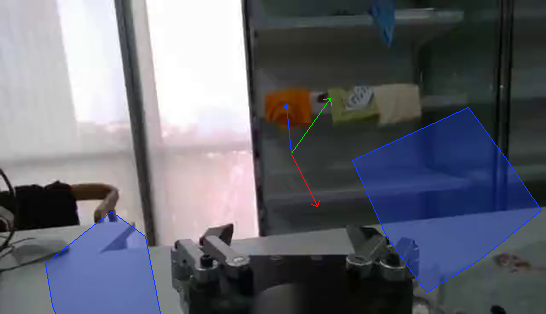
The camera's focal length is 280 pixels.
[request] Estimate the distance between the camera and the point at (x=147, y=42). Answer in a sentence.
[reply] In camera coordinates, the point at (x=147, y=42) has a depth of 1.61m.
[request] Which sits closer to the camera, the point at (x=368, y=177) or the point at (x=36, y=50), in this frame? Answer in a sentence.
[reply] Comparing how far the point at (x=368, y=177) and the point at (x=36, y=50) are from the camera, the nearer is the point at (x=368, y=177).
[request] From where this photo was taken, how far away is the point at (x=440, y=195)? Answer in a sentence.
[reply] The picture puts the point at (x=440, y=195) at a depth of 1.46m.
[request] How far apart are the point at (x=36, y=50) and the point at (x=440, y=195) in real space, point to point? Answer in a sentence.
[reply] Measured in 3D, the distance from the point at (x=36, y=50) to the point at (x=440, y=195) is 2.38m.
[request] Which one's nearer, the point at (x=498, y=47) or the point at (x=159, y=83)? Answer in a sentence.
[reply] Of the point at (x=498, y=47) and the point at (x=159, y=83), the shallower in depth is the point at (x=498, y=47).
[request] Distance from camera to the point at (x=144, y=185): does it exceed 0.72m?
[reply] yes
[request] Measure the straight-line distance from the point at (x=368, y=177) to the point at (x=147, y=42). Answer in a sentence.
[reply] distance from the point at (x=368, y=177) to the point at (x=147, y=42) is roughly 1.43m
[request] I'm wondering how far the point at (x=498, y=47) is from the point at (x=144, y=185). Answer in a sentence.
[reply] The segment joining the point at (x=144, y=185) and the point at (x=498, y=47) has a length of 1.85m.
